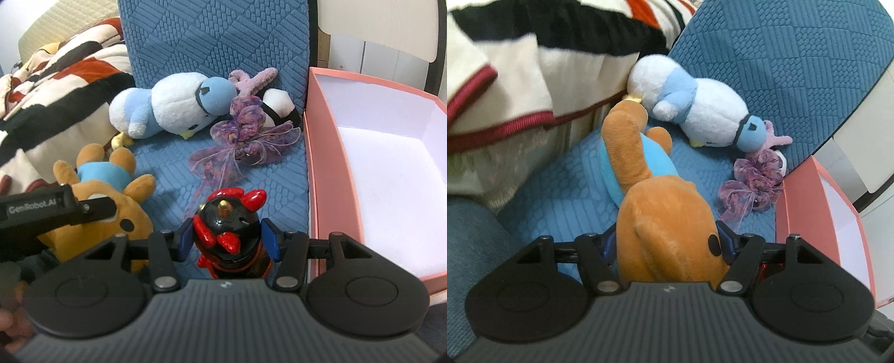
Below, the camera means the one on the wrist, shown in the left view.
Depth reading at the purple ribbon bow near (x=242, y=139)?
Approximately 0.288 m
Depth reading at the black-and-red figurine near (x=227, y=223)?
Approximately 0.120 m
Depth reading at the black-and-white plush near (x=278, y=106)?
Approximately 0.315 m
